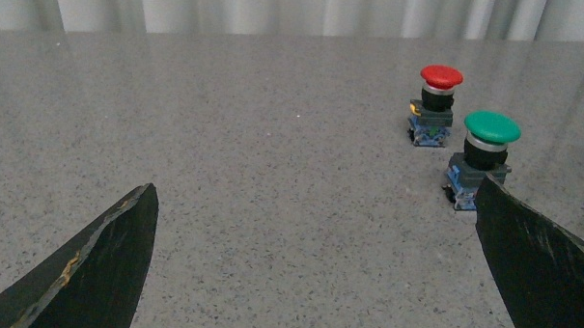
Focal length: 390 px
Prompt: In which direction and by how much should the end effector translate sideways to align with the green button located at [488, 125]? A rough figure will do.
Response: 6 inches right

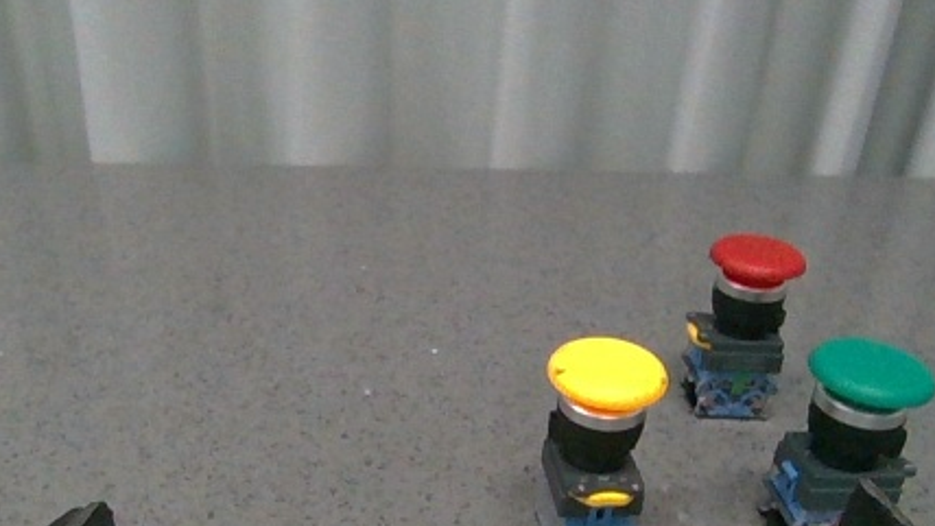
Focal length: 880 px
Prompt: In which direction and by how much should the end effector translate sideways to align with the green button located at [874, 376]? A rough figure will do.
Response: 6 inches right

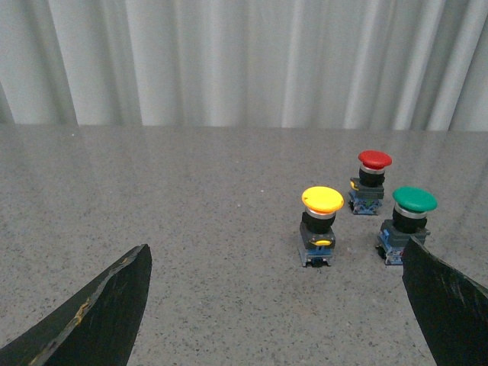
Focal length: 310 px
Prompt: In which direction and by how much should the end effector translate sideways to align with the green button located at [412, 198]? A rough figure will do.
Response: 6 inches right

